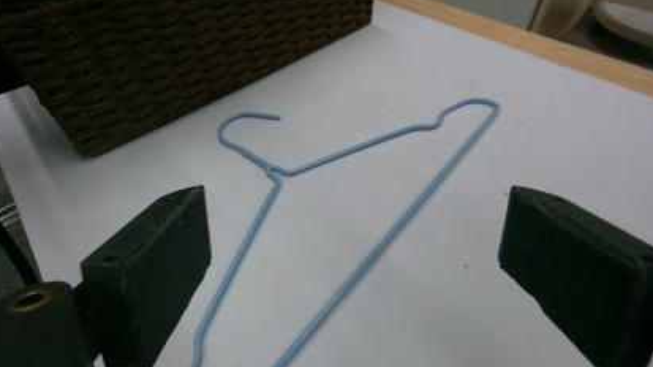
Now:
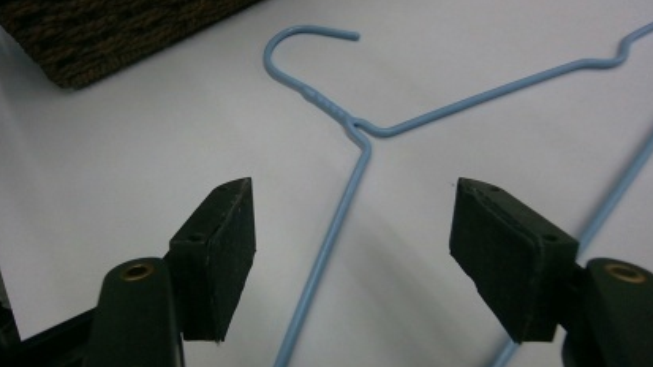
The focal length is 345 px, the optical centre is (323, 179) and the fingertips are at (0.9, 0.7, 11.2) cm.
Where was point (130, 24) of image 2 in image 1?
[132, 115]
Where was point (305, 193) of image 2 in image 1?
[237, 212]
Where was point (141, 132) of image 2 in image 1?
[134, 182]
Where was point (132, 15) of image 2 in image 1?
[133, 110]
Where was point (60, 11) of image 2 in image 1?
[91, 110]
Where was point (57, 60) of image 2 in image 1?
[84, 139]
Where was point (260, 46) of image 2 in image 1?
[215, 126]
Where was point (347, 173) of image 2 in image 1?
[264, 198]
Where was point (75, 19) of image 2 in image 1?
[98, 114]
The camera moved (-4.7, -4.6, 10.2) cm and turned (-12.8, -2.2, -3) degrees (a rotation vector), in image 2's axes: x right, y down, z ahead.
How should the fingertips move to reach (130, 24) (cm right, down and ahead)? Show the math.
In image 1: (132, 115)
Lens distortion: small
Without the rotation = (132, 115) rotated by (12.8, 2.2, 3) degrees = (142, 22)
Disparity in x = 142 − 130 = 12 px
Pixels from centre = 142 − 323 = -181 px
Depth = (focal length × move right − pixels from centre × move ahead) ÷ disparity = (345 × (-4.7) − (-181) × 10.2) ÷ 12 = (-1621.5 − (-1846.2)) ÷ 12 = 224.7 ÷ 12 = 18.7 cm
Right of the camera ≈ -10.6 cm
Down from the camera ≈ -8.5 cm
Offset = (right, down, depth) − fingertips = (-10.6, -8.5, 18.7) − (0.9, 0.7, 11.2) = (-11.5, -9.2, 7.5) cm
If I closed now, would that point be between the fingertips? no
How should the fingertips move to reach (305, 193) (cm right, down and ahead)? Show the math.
In image 1: (237, 212)
Lens distortion: small
Without the rotation = (237, 212) rotated by (12.8, 2.2, 3) degrees = (251, 130)
Disparity in y = 130 − 193 = -63 px
Pixels from centre = 130 − 179 = -49 px
Depth = (focal length × move down − pixels from centre × move ahead) ÷ disparity = (345 × (-4.6) − (-49) × 10.2) ÷ (-63) = (-1587 − (-499.8)) ÷ (-63) = -1087.2 ÷ (-63) = 17.3 cm
Right of the camera = (x − centre x) × depth ÷ focal length = (305 − 323) × 17.3 ÷ 345 = -0.9 cm
Down from the camera = (y − centre y) × depth ÷ focal length = (193 − 179) × 17.3 ÷ 345 = 0.7 cm
Offset = (right, down, depth) − fingertips = (-0.9, 0.7, 17.3) − (0.9, 0.7, 11.2) = (-1.8, 0.0, 6.1) cm
If I closed now, would that point be between the fingertips? no
